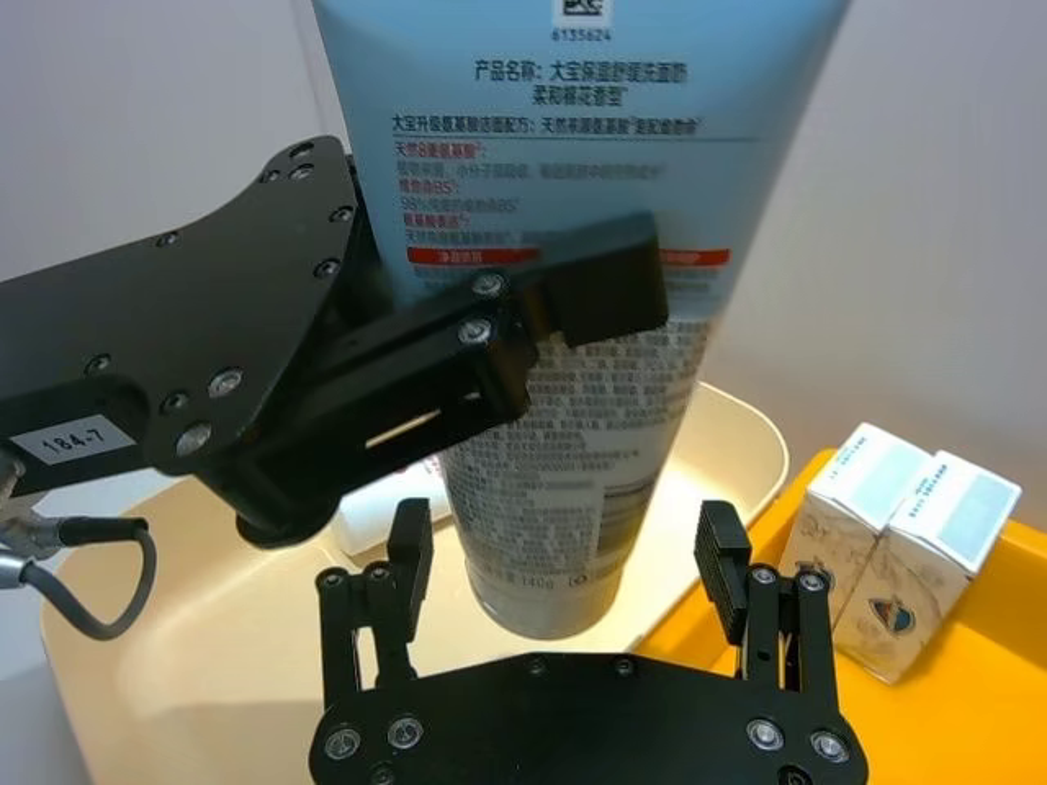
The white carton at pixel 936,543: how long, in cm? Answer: Around 11.1 centimeters.
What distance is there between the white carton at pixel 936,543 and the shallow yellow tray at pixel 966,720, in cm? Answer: Around 11.1 centimeters.
